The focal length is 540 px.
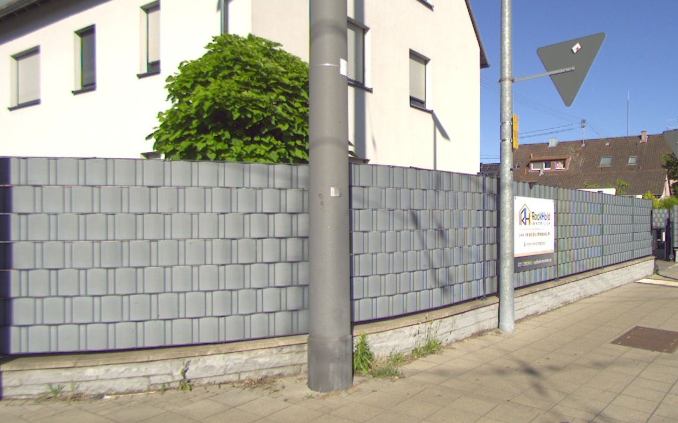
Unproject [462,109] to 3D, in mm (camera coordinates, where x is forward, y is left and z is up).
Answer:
(16011, -3761, 2987)

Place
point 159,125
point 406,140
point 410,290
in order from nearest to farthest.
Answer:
point 410,290, point 159,125, point 406,140

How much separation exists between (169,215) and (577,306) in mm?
6238

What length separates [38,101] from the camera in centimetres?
1436

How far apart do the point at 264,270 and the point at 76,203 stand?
1.46 m

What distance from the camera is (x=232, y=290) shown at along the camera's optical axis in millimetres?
4445

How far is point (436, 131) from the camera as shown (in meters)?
14.7

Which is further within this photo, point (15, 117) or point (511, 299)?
point (15, 117)

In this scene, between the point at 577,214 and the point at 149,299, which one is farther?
the point at 577,214

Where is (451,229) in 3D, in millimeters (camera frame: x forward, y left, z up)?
(5740, -1234, -192)

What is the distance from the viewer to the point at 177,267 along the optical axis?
4347 mm

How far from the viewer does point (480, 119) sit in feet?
55.8

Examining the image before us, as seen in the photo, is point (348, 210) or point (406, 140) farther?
point (406, 140)

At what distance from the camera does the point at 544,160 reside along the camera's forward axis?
60.4m

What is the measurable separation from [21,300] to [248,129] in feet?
10.0

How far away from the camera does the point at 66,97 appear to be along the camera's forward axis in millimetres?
13591

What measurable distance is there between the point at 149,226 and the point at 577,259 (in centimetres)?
714

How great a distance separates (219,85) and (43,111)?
33.9 ft

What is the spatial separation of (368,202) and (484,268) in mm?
2063

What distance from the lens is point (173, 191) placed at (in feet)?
14.3

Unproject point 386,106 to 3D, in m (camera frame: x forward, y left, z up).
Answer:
(12.81, -1.15, 2.41)

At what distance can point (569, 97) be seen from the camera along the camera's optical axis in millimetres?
5875

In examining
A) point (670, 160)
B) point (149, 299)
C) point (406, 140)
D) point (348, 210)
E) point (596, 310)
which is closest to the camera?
point (149, 299)
